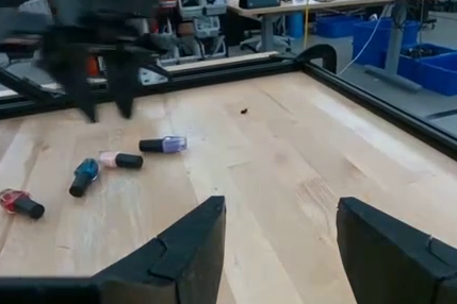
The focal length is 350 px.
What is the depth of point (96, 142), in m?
0.493
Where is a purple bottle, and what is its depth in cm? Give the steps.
Position in the image: (172, 144)
Opposite edges: (140, 144), (185, 144)
Size in pixels = 185 - 140 = 45 px
True size ≈ 6.2 cm
Depth = focal length × true size / size in pixels = 350 × 6.2 / 45 = 48.2 cm
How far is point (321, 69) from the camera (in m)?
0.689
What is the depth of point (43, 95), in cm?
59.8
